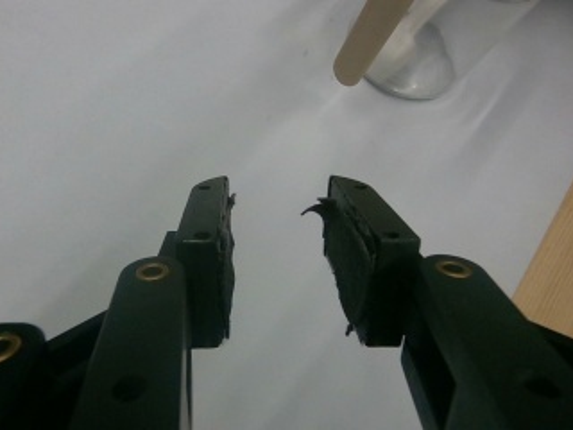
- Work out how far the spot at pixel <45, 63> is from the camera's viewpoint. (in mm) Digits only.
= 198
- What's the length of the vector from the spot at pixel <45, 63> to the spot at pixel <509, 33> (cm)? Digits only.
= 31.6
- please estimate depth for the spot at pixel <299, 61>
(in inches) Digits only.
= 9.5
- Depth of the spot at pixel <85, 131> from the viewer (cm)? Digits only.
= 19.0
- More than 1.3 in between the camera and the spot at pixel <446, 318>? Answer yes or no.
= yes
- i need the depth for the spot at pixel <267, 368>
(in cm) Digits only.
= 17.4
